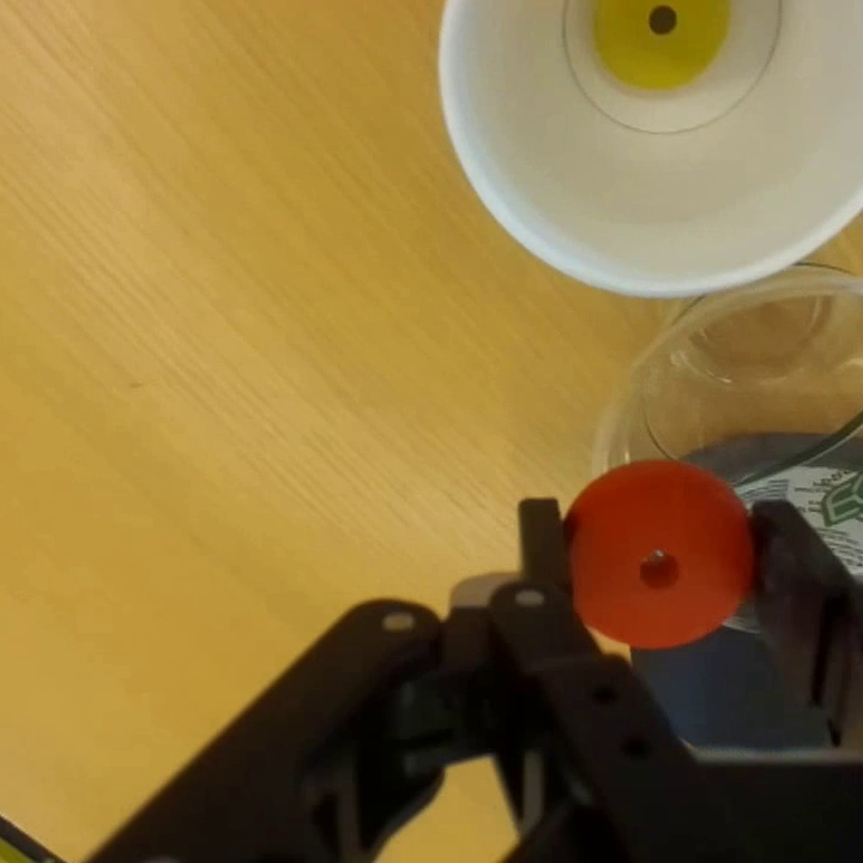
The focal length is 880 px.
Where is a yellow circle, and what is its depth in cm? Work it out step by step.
Position in the image: (658, 37)
Endpoints: (595, 44), (722, 44)
Size in the image = 722 - 595 = 127 px
Physical size ≈ 3.5 cm
Depth = focal length × physical size / size in the image = 880 × 3.5 / 127 = 24.3 cm
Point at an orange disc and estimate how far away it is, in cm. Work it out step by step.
Position in the image: (658, 531)
Endpoints: (650, 461), (672, 646)
Size in the image = √((672 - 650)² + (646 - 461)²) = 186 px
Physical size ≈ 3.6 cm
Depth = focal length × physical size / size in the image = 880 × 3.6 / 186 = 17.0 cm
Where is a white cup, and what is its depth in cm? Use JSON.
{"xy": [669, 187], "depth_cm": 22.7}
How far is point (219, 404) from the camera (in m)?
0.351
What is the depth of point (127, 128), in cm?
30.0
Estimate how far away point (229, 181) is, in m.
0.304
